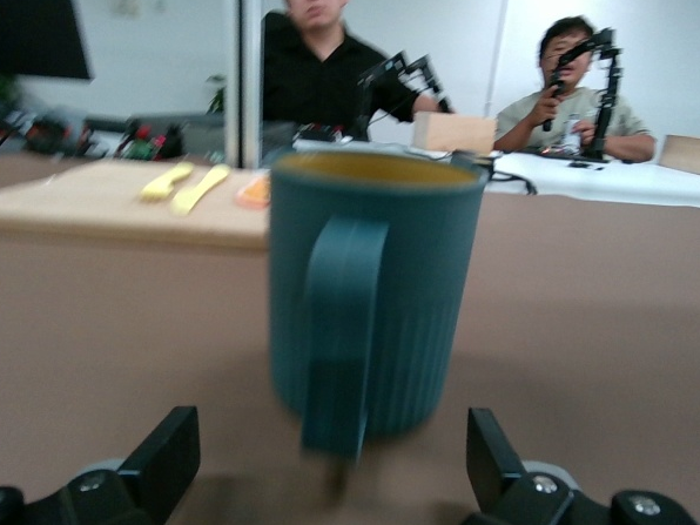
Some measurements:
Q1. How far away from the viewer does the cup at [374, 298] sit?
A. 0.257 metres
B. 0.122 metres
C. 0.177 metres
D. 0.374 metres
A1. B

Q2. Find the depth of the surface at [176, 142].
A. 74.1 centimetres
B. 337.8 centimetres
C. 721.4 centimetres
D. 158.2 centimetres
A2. A

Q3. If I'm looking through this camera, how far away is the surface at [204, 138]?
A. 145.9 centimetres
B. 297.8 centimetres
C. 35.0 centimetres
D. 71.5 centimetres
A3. D

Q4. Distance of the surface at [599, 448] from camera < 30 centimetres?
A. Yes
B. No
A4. A

